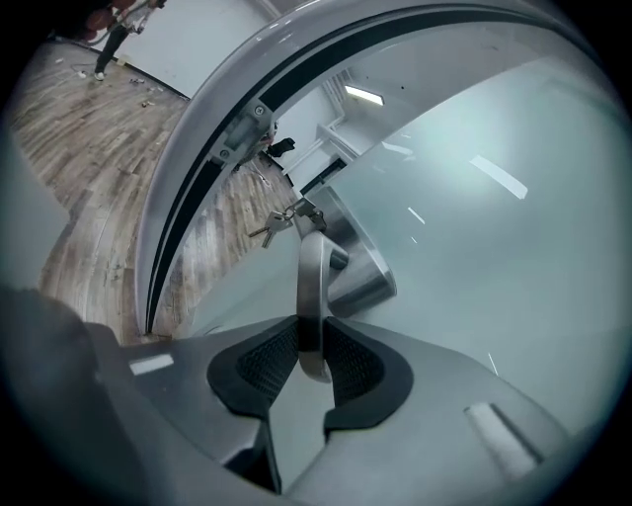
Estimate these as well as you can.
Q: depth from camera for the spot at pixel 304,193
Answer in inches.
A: 169.4 inches
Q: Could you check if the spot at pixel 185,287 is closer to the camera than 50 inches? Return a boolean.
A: true
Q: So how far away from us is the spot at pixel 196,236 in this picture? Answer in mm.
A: 989 millimetres
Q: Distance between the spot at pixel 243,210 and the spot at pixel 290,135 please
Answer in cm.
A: 327.2 centimetres
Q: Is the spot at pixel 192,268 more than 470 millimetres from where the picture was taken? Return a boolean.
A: true
